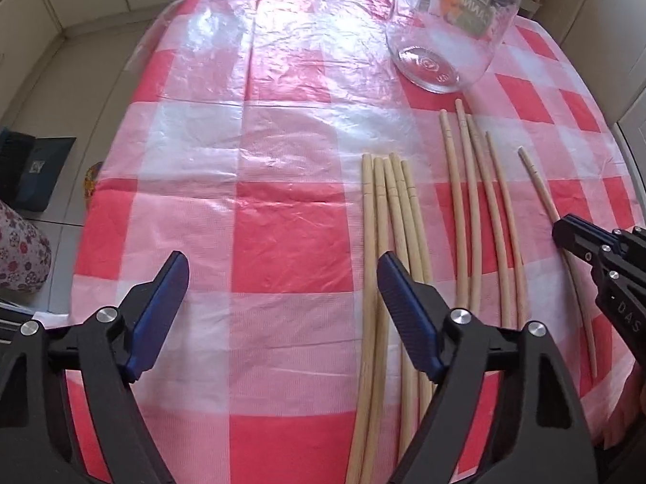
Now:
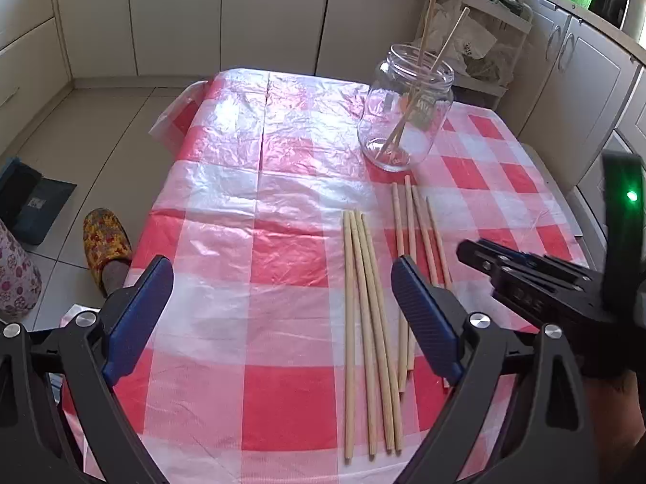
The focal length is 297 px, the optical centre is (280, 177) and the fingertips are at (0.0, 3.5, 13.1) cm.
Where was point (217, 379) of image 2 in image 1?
[194, 432]
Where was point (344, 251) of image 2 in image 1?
[370, 226]
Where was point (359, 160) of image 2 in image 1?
[390, 76]
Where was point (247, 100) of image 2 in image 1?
[231, 8]
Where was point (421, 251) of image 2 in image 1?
[486, 216]
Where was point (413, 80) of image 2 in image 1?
out of view
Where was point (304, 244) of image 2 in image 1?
[315, 217]
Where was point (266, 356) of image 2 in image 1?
[258, 401]
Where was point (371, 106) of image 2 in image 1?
[399, 5]
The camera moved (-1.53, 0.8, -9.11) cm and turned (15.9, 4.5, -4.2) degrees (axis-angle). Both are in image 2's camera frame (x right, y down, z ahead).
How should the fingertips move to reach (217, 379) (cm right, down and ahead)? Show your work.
Match in image 1: (194, 432)
Lens distortion: too large to triangulate
Depth by eye ≈ 14.3 cm
Right of the camera ≈ -3.7 cm
Down from the camera ≈ 11.9 cm
Offset = (right, down, depth) − fingertips = (-3.7, 11.9, 14.3) − (0.0, 3.5, 13.1) = (-3.7, 8.4, 1.2) cm
Between the fingers? no
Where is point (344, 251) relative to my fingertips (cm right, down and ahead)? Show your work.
Match in image 1: (370, 226)
Lens distortion: small
With the camera's turn undone = (370, 226) rotated by (-15.9, -4.5, 4.2) degrees = (345, 321)
Parallax in y = 321 − 251 = 70 px
Pixels from centre = 321 − 177 = 144 px
Depth = (focal length × move down − pixels from centre × move ahead) ÷ parallax = (297 × 0.8 − 144 × (-9.11)) ÷ 70 = (237.6 − (-1311.84)) ÷ 70 = 1549.44 ÷ 70 = 22.1 cm
Right of the camera ≈ 4.9 cm
Down from the camera ≈ 5.7 cm
Offset = (right, down, depth) − fingertips = (4.9, 5.7, 22.1) − (0.0, 3.5, 13.1) = (4.9, 2.2, 9.0) cm
Between the fingers? no
